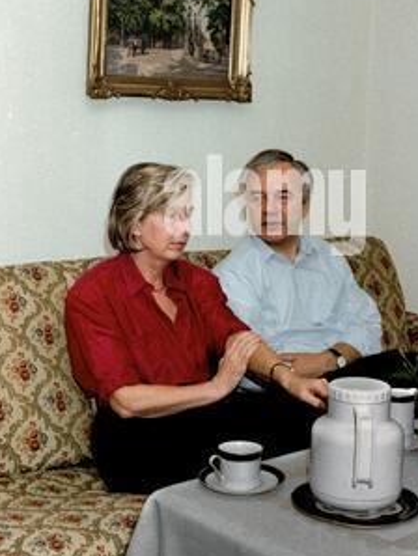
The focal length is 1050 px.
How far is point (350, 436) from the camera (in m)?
1.72
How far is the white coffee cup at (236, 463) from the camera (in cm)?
186.3
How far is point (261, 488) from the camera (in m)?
1.90
